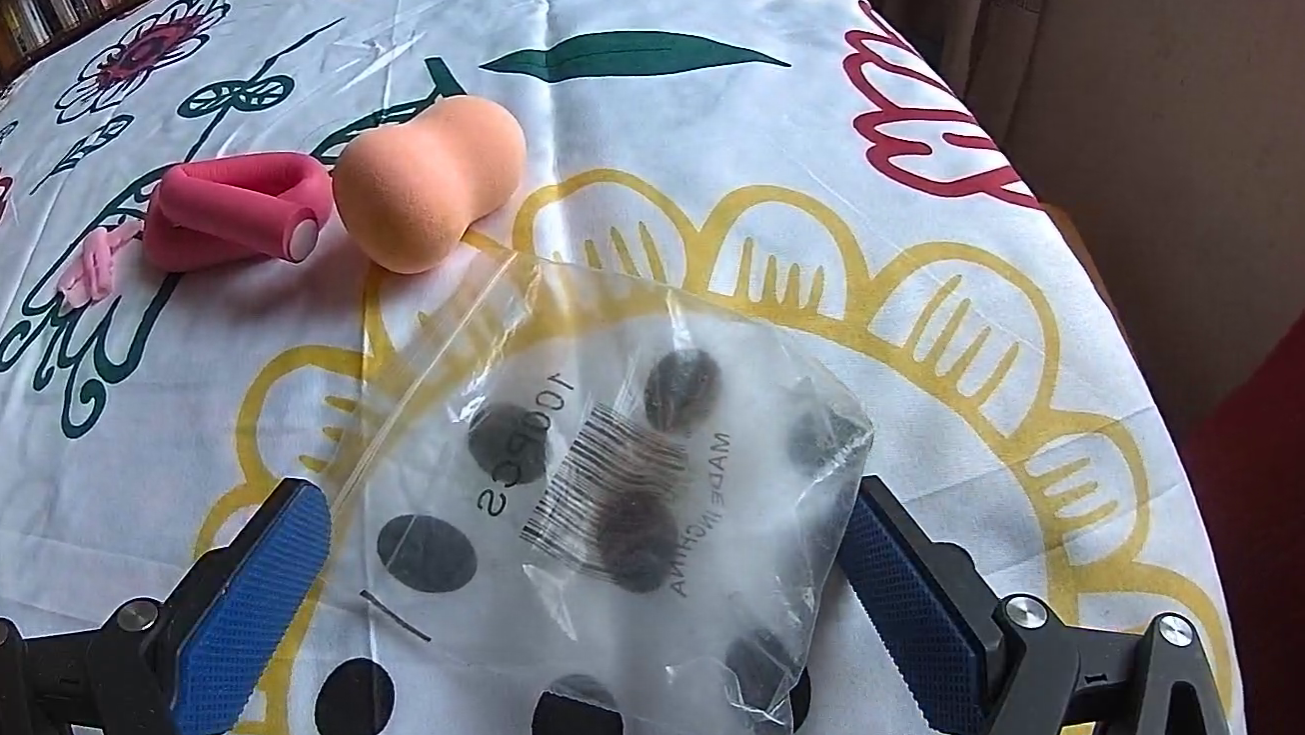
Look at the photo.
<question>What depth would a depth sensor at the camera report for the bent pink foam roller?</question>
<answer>The depth is 14.7 centimeters.</answer>
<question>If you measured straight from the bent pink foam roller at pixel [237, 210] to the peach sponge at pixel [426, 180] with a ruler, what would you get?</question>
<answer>It's about 5.8 centimeters.</answer>
